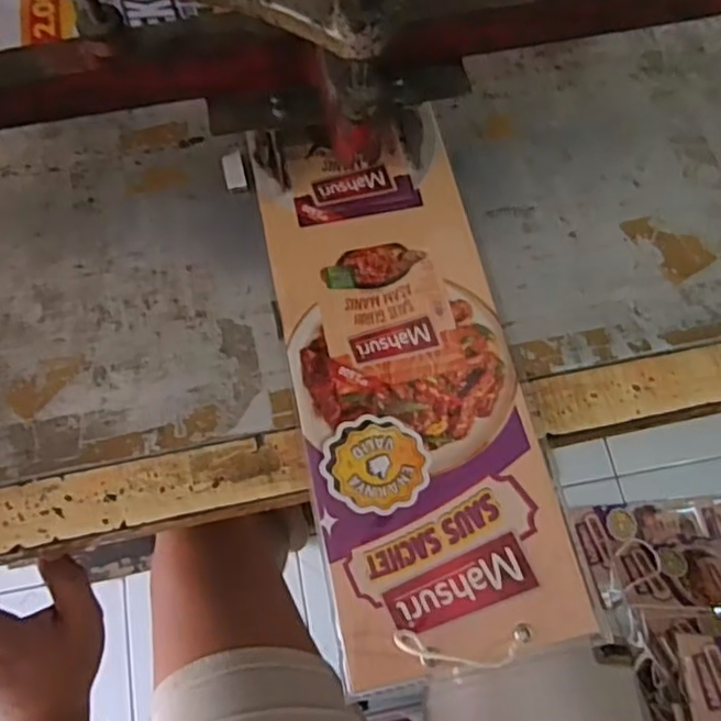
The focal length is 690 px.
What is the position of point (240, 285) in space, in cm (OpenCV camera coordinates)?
(-7.2, -4.5, 40.9)

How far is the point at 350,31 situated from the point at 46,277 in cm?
23.6

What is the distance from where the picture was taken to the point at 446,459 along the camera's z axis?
14.44 inches

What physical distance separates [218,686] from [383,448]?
0.312m

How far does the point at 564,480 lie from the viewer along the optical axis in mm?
1288

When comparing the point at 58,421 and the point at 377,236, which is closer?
the point at 58,421

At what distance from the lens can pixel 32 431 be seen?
0.375m

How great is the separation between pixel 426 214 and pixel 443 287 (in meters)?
0.051

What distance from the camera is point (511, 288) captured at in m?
0.409

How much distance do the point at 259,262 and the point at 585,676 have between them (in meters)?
0.382

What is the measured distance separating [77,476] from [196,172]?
0.201 meters

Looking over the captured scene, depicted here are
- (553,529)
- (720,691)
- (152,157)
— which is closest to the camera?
(553,529)

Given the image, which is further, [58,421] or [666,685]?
[666,685]

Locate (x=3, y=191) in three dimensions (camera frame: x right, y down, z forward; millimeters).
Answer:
(-225, -106, 433)

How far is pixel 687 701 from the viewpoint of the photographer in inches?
39.60

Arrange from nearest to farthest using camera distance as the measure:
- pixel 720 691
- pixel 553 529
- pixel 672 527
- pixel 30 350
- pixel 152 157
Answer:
pixel 553 529 < pixel 30 350 < pixel 152 157 < pixel 720 691 < pixel 672 527

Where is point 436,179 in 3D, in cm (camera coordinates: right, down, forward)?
(4.8, -11.4, 43.4)

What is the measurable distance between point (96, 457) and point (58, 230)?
148 millimetres

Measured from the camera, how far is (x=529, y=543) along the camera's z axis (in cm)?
35.1

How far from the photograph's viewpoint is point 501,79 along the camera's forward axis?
1.545ft

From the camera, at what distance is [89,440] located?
0.374m

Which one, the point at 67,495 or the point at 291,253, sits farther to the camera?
the point at 291,253

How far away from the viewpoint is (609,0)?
0.400 m
